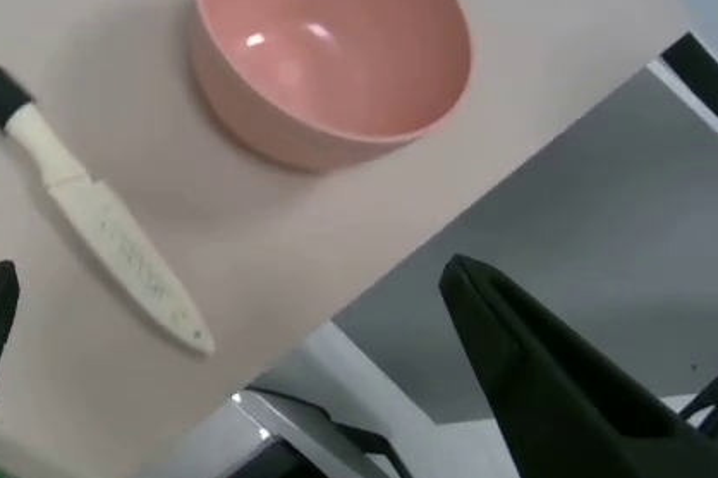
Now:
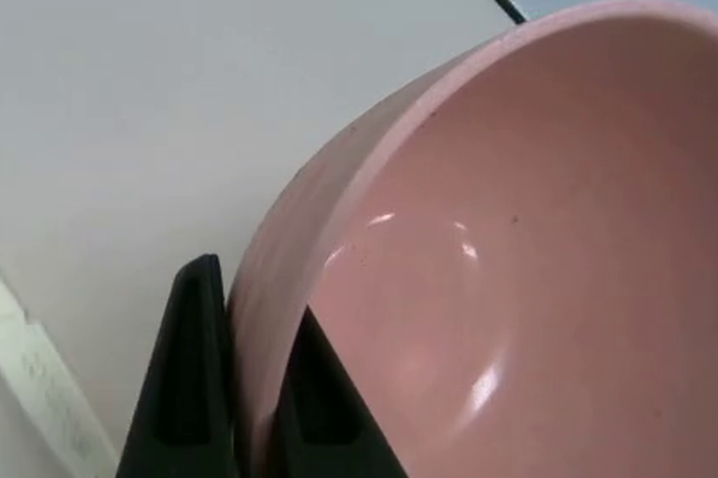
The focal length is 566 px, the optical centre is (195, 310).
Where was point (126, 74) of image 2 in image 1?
out of view
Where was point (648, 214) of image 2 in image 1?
out of view
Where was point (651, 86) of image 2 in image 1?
out of view
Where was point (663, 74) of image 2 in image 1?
out of view
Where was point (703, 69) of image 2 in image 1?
out of view
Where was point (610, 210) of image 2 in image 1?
out of view
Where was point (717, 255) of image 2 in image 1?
out of view
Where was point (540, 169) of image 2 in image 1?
out of view
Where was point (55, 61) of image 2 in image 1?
out of view
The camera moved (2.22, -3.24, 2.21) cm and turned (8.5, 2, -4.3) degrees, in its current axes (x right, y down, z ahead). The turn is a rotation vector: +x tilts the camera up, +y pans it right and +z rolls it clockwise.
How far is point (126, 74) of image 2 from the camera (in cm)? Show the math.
Match in image 1: out of view, so can't triangulate
Estimated depth ≈ 36.6 cm
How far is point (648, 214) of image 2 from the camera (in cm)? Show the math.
Match in image 1: out of view, so can't triangulate
Estimated depth ≈ 14.3 cm
